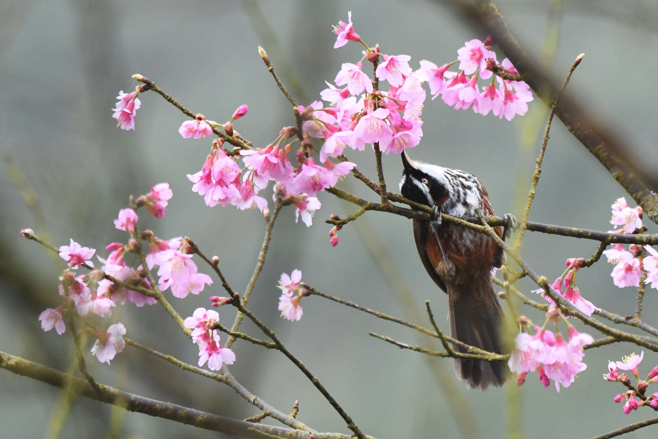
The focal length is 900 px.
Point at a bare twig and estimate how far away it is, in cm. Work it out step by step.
Position in the image: (541, 156)
Edge pixels: (514, 249), (581, 53)
Span in the image = sqrt((581 - 514)^2 + (249 - 53)^2) = 207 px
Physical span ≈ 15.2 cm
Depth = focal length * physical span / span in the image = 900 * 15.2 / 207 = 66.1 cm
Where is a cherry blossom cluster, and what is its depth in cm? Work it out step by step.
Position in the image: (121, 271)
Edge pixels: (46, 330), (180, 237)
Span in the image = sqrt((180 - 46)^2 + (330 - 237)^2) = 163 px
Physical span ≈ 12.6 cm
Depth = focal length * physical span / span in the image = 900 * 12.6 / 163 = 69.6 cm
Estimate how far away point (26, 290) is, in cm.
53.1
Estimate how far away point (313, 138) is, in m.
0.660
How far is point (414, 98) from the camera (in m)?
0.711
